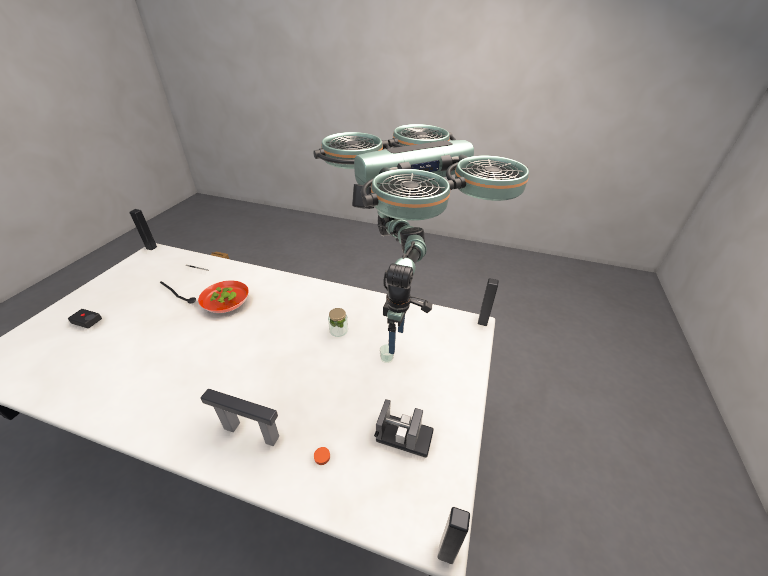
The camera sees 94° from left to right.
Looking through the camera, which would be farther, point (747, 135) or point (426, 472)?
point (747, 135)

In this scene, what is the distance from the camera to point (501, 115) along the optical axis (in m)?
3.348

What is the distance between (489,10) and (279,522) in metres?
3.907

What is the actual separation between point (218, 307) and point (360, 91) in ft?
8.750

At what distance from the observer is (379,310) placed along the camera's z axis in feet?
6.976

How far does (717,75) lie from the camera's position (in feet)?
8.995

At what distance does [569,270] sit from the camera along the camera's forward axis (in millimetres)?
3768

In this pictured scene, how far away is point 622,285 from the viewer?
3583 millimetres

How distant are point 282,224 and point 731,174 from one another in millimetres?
4318

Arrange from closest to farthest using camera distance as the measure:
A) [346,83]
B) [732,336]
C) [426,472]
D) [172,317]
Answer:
1. [426,472]
2. [172,317]
3. [732,336]
4. [346,83]

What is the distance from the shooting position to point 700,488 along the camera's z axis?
2082mm

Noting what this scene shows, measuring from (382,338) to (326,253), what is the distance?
2.178 meters

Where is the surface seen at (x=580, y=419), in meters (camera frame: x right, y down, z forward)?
(1.317, 0.881, 2.415)

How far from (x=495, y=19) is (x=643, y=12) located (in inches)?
41.67

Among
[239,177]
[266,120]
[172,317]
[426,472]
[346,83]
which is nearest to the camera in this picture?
[426,472]

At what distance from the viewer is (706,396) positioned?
2577 millimetres

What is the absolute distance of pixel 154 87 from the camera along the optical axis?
4164 millimetres

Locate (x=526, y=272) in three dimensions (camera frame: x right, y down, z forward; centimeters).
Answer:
(147.3, -16.0, 372.6)

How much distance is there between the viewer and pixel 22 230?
3251mm

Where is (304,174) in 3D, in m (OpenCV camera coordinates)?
(-0.965, -1.377, 4.372)

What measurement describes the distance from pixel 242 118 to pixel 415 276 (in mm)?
2754

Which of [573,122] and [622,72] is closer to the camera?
[622,72]

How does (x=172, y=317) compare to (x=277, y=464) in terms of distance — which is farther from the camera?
(x=172, y=317)
